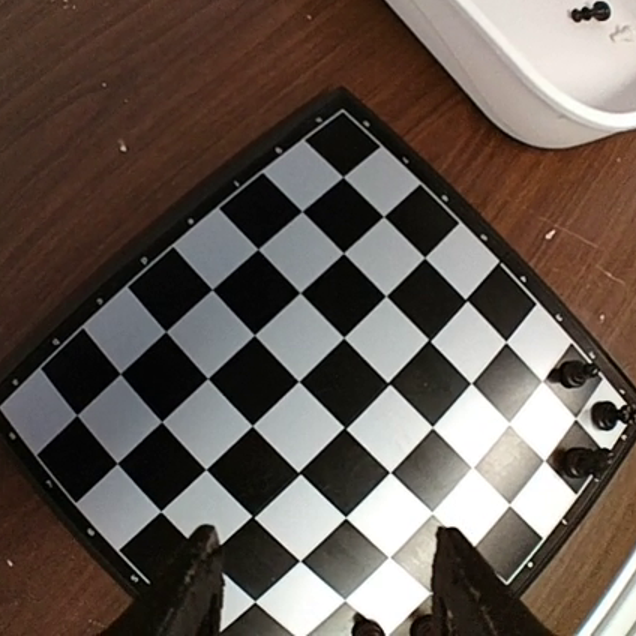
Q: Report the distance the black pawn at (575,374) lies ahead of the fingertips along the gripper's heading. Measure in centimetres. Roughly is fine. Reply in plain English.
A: The gripper's remaining advance to be level with the black pawn at (575,374) is 15 centimetres.
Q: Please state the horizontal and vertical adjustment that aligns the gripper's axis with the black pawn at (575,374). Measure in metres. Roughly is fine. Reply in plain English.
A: To center the black pawn at (575,374) on the tool axis, the gripper moves 0.14 metres to the right and 0.06 metres down.
